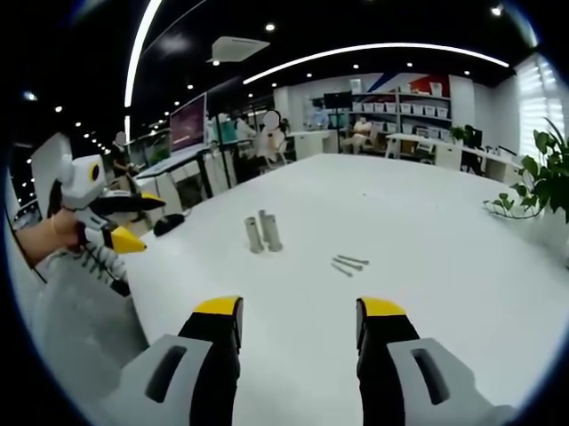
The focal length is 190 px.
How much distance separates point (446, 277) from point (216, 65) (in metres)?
4.897

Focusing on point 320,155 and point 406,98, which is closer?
point 320,155

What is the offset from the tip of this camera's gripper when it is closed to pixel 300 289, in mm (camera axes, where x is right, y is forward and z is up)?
(5, 122, -39)

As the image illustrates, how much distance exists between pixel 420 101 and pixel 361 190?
4865 mm

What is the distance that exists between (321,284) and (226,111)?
6.854 feet

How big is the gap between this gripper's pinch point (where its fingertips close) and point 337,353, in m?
0.097

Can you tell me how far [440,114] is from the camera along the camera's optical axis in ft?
9.791

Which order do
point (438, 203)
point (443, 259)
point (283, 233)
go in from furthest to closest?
point (438, 203), point (283, 233), point (443, 259)

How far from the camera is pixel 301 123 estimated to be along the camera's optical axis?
533.8cm

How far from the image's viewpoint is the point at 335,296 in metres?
0.227

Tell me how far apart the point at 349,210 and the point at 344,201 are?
5.7 cm

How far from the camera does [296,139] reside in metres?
3.482

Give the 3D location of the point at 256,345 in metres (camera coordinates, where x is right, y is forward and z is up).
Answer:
(-0.042, 0.174, -0.145)

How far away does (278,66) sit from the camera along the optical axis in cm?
363.0

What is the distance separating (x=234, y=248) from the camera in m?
0.350

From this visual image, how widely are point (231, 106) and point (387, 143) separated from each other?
4150 mm

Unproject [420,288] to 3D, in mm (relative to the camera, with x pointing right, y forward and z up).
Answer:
(177, 206, -101)

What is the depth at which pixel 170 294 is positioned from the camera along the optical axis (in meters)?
0.244

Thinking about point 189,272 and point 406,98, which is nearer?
point 189,272

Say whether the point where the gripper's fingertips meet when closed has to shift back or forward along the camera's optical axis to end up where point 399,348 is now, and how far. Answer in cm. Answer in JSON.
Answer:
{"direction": "back", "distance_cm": 7.6}

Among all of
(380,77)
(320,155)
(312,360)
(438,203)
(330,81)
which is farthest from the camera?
(330,81)

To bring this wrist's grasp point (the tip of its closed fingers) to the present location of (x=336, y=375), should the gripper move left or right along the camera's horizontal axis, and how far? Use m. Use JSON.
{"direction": "right", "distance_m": 0.038}

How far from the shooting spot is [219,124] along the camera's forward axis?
1.669 metres

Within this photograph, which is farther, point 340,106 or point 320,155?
point 340,106

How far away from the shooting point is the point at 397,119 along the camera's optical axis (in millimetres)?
3820

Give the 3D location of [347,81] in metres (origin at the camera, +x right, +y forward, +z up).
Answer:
(1.505, 4.148, 3.839)

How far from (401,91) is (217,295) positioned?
17.757 ft
